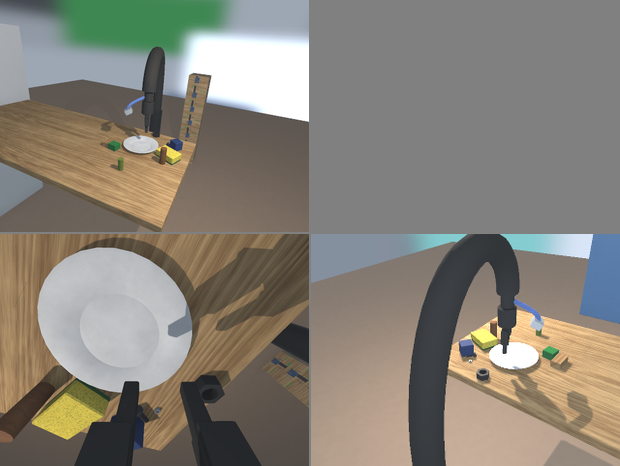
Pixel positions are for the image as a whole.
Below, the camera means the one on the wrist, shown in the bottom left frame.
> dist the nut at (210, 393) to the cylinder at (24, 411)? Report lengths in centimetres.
25.6 cm
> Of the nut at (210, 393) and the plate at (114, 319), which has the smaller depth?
the plate
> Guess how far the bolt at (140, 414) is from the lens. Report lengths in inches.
8.6 in
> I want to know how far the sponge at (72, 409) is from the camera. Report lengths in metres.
0.184 m
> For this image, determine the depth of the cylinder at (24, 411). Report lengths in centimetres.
16.4 cm
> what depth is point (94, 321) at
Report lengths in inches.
6.0 in
